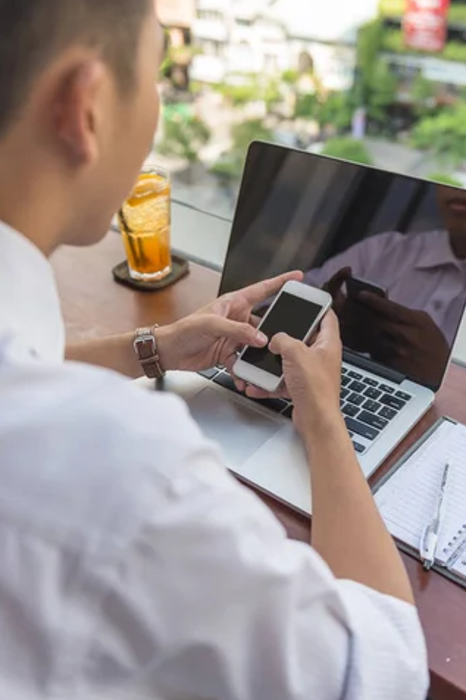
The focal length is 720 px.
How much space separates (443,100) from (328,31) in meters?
0.42

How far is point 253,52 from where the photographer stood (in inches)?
87.6

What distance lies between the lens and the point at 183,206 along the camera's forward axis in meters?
1.28

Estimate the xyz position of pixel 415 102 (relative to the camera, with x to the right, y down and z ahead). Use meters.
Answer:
(0.59, -0.80, 2.34)

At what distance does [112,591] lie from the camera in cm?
34

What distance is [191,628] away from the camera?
0.36m

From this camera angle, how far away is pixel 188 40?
6.35ft

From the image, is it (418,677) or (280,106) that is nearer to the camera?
(418,677)

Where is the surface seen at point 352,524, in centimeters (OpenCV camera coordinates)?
(9, 13, 55)

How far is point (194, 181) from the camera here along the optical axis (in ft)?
5.25

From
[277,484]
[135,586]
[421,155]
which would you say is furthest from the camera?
[421,155]

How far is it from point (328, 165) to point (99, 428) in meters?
0.55

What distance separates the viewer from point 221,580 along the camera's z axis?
36cm

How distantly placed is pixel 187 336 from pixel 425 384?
0.26 metres

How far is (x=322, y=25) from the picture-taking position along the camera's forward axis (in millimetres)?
2259

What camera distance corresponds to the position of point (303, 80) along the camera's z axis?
2.33 meters

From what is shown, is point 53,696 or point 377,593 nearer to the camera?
point 53,696

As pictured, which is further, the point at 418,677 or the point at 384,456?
the point at 384,456

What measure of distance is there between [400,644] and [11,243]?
34 centimetres

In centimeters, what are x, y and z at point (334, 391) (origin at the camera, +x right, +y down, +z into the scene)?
(9, 4, 68)

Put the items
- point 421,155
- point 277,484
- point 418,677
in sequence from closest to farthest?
point 418,677 < point 277,484 < point 421,155

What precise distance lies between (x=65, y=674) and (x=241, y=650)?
3.5 inches

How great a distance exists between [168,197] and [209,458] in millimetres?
679
